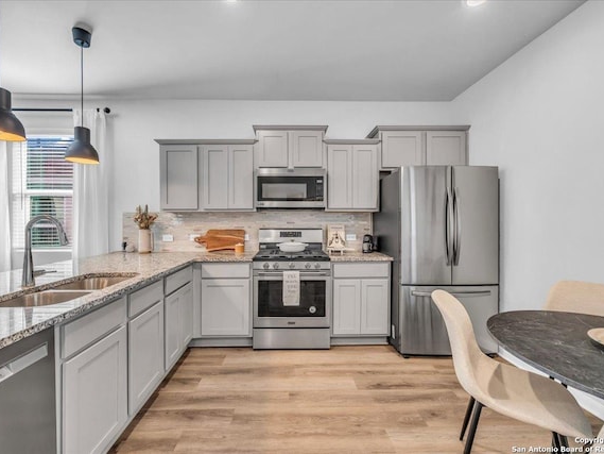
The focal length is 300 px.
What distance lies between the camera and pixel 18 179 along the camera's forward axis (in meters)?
3.51

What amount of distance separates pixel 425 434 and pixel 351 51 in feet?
9.67

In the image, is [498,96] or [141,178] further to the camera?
[141,178]

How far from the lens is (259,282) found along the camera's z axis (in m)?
3.06

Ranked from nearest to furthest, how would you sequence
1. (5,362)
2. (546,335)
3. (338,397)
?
(5,362), (546,335), (338,397)

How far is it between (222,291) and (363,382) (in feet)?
5.10

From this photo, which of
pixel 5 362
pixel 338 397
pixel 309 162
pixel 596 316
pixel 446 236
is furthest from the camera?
pixel 309 162

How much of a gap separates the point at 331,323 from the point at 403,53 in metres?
2.64

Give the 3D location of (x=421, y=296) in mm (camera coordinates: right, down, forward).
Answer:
(1132, 653, 2890)

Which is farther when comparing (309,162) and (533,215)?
(309,162)

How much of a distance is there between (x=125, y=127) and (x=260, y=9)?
2403 millimetres

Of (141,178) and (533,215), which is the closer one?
(533,215)

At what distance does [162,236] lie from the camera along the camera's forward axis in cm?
363

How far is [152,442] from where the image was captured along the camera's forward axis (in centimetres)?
177

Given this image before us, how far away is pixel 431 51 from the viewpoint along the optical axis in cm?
270

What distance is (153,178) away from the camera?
366 centimetres

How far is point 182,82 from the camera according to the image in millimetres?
3210

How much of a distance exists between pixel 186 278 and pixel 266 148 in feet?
5.30

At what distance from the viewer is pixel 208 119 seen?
3.68 meters

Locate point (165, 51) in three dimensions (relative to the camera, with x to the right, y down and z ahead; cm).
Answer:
(-122, -155, 265)

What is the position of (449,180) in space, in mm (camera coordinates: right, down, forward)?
(1364, -433, 2835)

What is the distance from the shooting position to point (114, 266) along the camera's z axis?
2453 mm

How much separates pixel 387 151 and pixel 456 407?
8.10 feet
